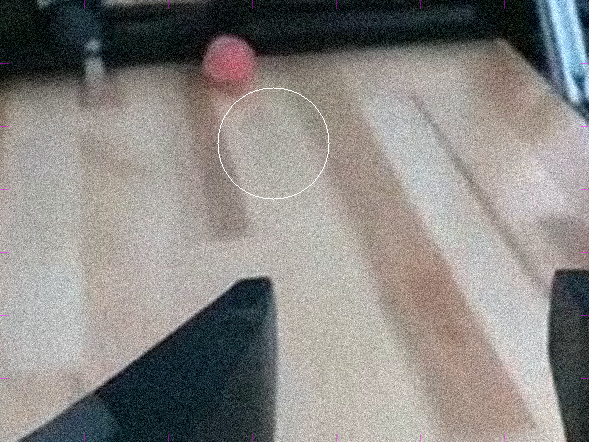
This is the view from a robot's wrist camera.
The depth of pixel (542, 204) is 52cm.
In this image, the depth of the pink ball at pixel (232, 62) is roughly 63cm.
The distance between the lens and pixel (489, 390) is 40cm.
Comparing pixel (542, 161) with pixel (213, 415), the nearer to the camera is pixel (213, 415).
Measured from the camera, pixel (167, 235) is 49cm away.
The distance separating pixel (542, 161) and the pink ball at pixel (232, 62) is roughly 22cm.
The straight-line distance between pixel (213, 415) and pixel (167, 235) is 42cm.
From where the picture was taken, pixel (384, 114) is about 61cm away.
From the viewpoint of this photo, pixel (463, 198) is 53cm away.
